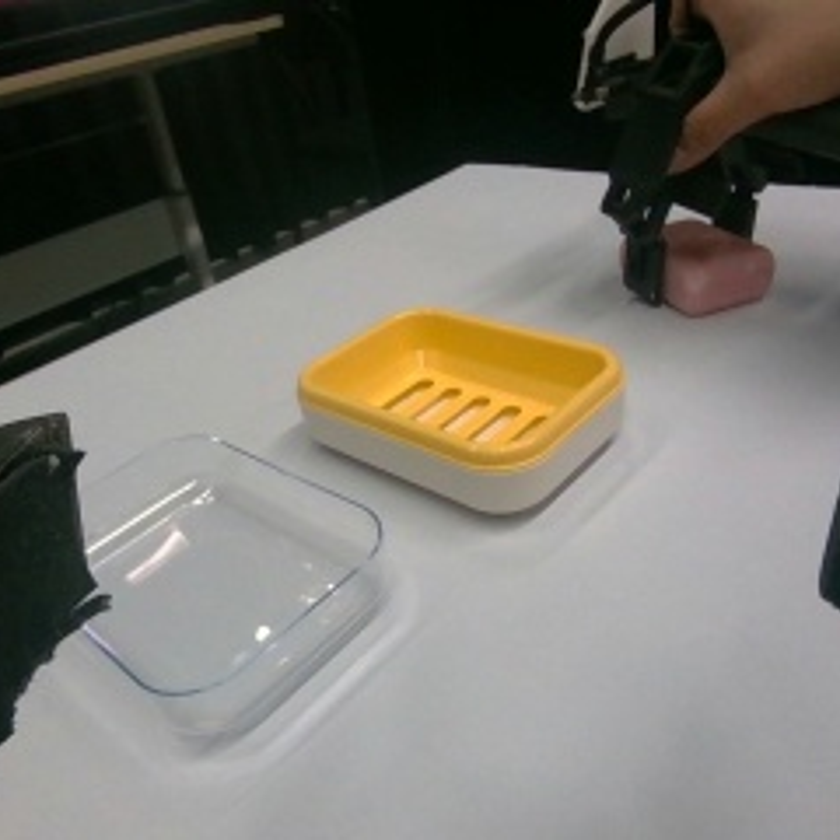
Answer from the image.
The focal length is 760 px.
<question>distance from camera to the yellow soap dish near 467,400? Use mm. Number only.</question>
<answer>359</answer>
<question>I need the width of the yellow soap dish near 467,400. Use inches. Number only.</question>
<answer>5.4</answer>
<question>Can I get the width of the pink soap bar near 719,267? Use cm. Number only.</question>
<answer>5.4</answer>
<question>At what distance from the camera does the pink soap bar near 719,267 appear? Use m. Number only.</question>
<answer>0.400</answer>
